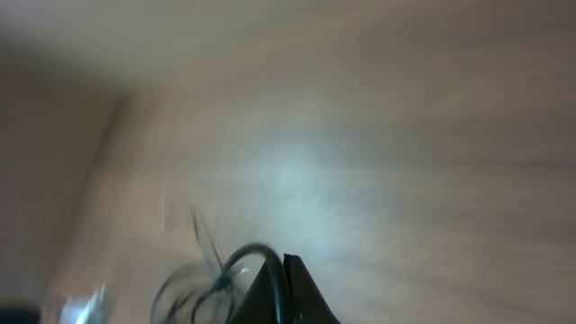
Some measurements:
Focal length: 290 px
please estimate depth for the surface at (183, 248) about 0.461 m
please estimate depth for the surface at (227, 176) about 0.451 m
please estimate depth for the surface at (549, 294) about 0.195 m
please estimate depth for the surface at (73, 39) about 0.646 m
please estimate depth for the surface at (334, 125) about 0.353 m
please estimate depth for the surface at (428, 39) about 0.311 m
